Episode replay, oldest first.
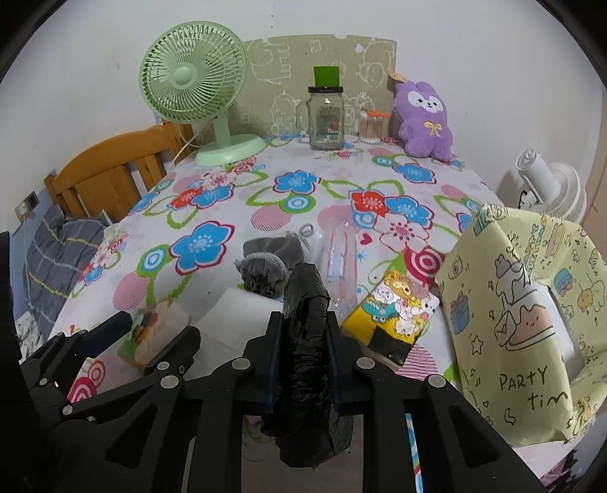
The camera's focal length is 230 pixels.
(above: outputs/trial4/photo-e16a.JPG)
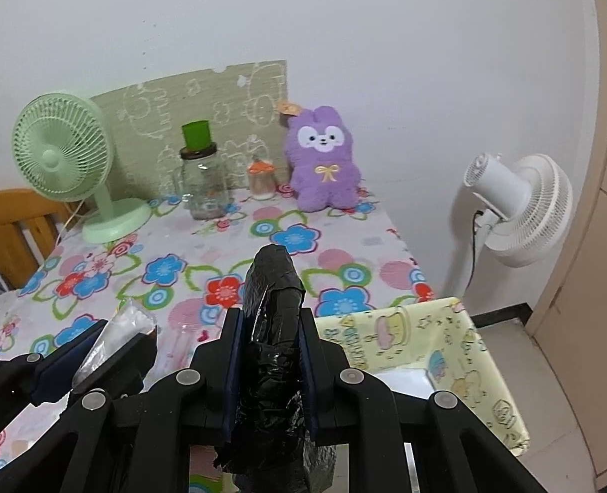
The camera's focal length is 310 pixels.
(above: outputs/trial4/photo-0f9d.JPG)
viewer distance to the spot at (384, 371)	28cm
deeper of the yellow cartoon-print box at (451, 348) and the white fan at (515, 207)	the white fan
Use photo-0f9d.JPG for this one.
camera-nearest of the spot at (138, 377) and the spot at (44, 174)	the spot at (138, 377)
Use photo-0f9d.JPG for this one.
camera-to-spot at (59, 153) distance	37cm
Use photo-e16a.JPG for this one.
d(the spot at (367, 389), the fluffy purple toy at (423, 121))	52cm
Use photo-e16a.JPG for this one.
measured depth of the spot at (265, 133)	56cm
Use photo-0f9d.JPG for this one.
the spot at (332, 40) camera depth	54cm
